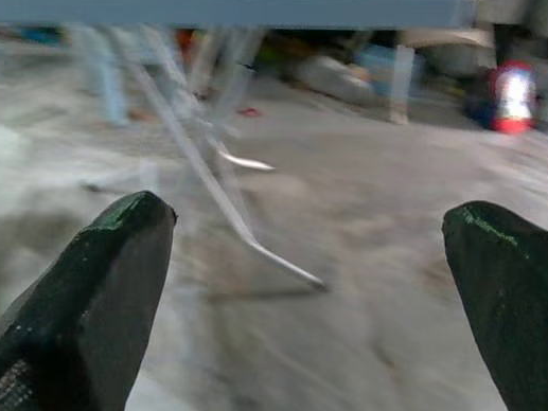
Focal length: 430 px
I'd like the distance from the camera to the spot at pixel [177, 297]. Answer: About 102.6 centimeters
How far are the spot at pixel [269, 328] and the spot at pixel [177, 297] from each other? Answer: About 23.4 centimeters
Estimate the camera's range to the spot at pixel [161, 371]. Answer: About 88.6 centimeters
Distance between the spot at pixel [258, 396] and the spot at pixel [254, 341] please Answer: About 12.1 centimeters
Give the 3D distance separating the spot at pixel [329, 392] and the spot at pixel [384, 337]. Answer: About 19.4 centimeters
